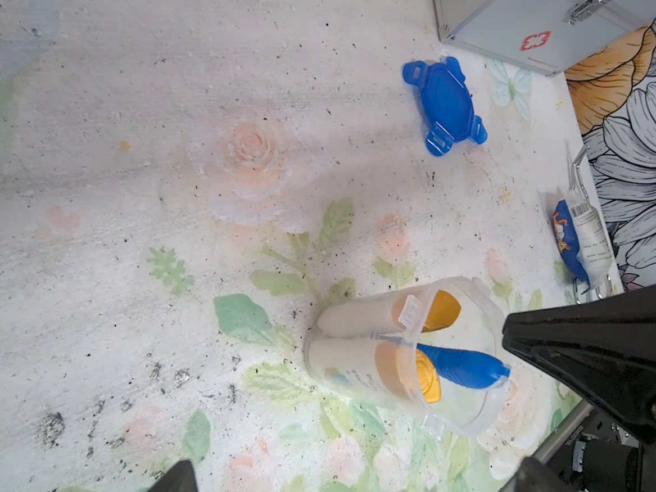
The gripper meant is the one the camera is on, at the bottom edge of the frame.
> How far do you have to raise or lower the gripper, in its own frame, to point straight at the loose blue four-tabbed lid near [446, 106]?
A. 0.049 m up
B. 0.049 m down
A
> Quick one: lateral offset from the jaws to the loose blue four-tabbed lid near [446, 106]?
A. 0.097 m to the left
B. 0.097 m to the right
B
